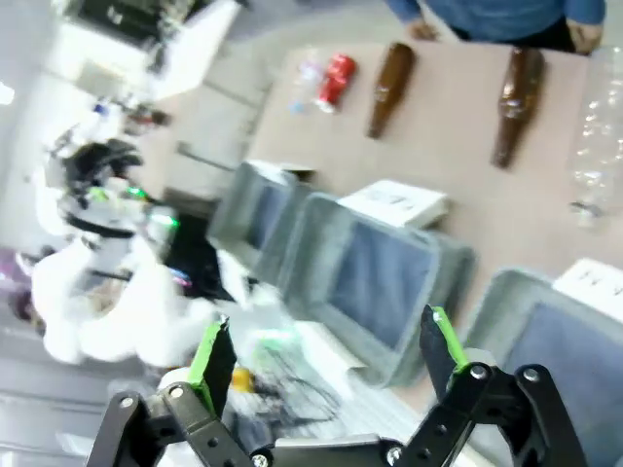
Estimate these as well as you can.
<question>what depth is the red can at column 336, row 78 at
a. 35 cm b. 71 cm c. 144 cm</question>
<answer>b.</answer>
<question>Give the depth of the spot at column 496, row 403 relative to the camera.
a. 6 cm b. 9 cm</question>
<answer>b.</answer>
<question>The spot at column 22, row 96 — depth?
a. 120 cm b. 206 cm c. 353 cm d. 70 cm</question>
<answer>c.</answer>
